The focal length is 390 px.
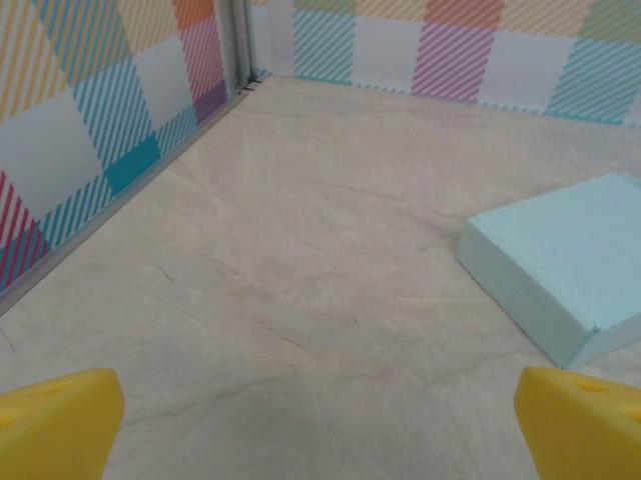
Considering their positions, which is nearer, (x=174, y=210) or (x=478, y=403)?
(x=478, y=403)

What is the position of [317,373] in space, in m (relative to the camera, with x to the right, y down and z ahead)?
(0.002, 0.078, 0.231)

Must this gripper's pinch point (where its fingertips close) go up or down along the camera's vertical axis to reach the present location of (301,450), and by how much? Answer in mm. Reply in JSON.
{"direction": "down", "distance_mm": 72}

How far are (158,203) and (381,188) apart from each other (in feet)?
0.656

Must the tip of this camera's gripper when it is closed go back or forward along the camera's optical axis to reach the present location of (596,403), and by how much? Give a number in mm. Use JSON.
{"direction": "back", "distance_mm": 22}

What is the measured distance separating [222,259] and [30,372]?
135 millimetres

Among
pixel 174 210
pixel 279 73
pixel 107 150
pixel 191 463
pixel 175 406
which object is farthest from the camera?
pixel 279 73

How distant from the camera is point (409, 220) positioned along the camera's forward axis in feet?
1.086

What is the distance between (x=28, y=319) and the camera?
0.256m

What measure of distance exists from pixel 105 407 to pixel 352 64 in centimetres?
55.0

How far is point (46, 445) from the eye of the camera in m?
0.069

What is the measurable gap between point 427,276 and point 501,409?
10.0 cm

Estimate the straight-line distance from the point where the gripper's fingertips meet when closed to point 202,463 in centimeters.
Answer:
14.0

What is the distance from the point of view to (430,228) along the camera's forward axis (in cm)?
32.4

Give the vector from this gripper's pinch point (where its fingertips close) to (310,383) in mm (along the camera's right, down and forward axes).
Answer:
(-3, 47, 134)

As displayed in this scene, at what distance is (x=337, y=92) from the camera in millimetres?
515

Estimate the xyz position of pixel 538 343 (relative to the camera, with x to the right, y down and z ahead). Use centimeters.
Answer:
(13.9, 6.3, 24.2)

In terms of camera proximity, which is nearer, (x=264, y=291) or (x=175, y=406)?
(x=175, y=406)

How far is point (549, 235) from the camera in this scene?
0.258 m

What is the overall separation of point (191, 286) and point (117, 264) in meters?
0.064

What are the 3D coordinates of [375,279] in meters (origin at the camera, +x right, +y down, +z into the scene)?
(0.043, 0.028, 0.284)

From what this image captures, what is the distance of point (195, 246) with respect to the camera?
1.007 ft

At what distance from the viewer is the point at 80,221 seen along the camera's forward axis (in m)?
0.387

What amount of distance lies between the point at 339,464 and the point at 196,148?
1.086ft

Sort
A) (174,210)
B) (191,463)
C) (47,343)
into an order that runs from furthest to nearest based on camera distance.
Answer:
1. (174,210)
2. (47,343)
3. (191,463)

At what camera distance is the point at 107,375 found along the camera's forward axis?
0.089 meters
